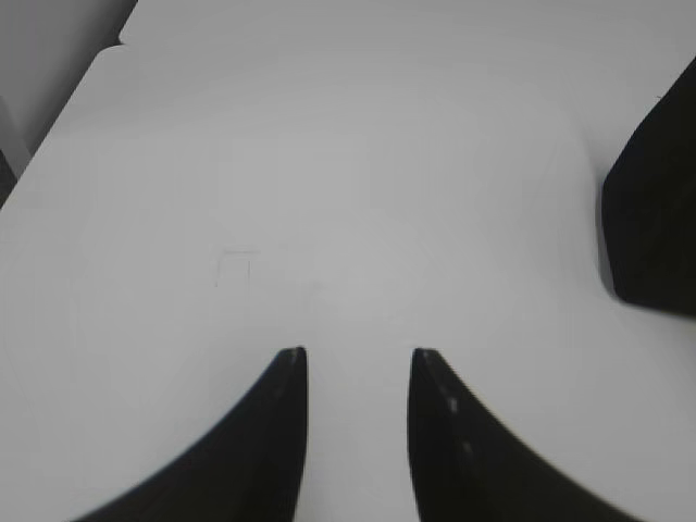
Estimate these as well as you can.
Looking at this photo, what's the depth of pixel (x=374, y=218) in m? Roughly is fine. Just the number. 0.45
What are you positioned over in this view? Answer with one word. Table
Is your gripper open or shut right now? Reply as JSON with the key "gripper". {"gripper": "open"}
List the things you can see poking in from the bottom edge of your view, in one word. Fingers
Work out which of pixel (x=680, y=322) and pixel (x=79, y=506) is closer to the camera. pixel (x=79, y=506)
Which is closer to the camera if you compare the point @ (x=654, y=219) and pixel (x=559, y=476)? pixel (x=559, y=476)
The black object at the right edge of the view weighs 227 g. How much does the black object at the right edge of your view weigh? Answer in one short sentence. It weighs 227 g.
